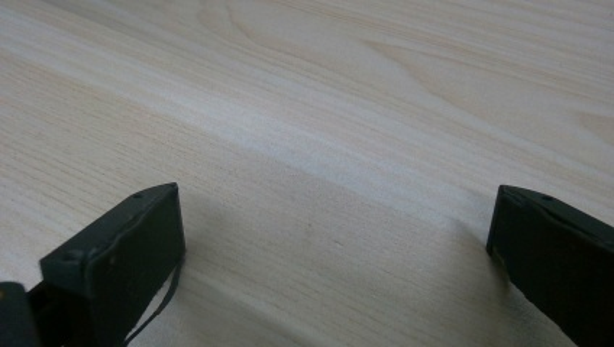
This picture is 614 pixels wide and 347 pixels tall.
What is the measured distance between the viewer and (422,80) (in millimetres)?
129

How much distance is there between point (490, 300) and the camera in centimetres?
9.1

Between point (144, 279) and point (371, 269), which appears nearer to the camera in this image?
point (144, 279)

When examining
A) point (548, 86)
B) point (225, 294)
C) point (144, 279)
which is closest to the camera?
point (144, 279)

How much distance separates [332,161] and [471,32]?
0.094 metres

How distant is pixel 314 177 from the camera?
10.9cm

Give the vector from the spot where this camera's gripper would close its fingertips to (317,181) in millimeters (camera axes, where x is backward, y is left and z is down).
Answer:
(4, 5, -4)

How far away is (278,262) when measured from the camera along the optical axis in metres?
0.096

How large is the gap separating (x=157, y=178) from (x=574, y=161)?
0.148 meters

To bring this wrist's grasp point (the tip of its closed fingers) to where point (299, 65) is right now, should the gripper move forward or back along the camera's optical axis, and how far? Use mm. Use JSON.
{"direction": "forward", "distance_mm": 20}

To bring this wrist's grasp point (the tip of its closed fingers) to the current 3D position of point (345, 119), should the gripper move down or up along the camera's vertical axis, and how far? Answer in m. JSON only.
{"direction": "up", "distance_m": 0.027}

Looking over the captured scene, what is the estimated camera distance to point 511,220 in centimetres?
7.6

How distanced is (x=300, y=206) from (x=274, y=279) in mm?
25

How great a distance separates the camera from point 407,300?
0.091 meters

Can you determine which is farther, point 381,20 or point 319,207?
point 381,20

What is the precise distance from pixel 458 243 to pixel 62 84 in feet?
0.532

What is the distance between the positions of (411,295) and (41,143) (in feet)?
0.457

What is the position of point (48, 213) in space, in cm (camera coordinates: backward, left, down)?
(-10.4, 8.6, 1.3)

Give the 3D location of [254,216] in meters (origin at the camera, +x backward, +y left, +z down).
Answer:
(-0.103, 0.017, 0.014)

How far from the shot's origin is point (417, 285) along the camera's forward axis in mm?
93

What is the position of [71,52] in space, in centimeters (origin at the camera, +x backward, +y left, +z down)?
(-13.7, 10.3, -5.3)

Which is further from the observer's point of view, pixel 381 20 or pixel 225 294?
pixel 381 20

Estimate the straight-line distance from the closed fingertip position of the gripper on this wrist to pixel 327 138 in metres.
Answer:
0.020

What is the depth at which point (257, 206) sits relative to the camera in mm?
105

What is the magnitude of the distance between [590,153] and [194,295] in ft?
0.470

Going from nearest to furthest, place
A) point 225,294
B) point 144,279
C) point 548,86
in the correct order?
point 144,279
point 225,294
point 548,86

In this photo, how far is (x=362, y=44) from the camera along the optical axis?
0.454ft
